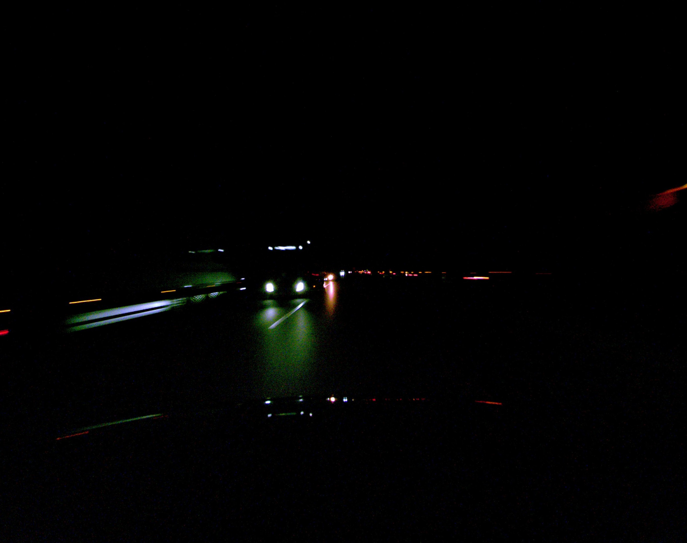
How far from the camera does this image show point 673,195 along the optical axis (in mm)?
22257

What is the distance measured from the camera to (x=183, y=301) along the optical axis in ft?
31.0

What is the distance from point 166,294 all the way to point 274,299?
703cm

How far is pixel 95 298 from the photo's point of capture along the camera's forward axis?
6.06 meters

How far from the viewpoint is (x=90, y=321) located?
19.6 feet

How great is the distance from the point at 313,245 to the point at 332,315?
11.1 metres

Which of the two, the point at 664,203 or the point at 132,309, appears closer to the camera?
the point at 132,309

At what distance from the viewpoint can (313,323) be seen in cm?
786

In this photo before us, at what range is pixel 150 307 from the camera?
783 cm

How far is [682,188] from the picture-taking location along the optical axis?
65.4 feet

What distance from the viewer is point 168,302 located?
340 inches

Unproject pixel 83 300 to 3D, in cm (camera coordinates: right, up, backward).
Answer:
(-624, -63, -575)

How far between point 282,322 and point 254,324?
34.6 inches

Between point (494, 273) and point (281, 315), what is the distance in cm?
4367

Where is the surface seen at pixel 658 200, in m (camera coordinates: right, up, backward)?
(30.89, 7.24, -23.74)

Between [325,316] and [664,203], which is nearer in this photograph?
[325,316]

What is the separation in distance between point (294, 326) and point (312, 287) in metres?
10.3

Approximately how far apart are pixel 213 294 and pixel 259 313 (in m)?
2.92

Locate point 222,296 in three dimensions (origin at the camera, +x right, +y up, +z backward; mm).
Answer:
(-6335, -1158, -12478)

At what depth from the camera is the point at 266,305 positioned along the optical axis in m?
12.8
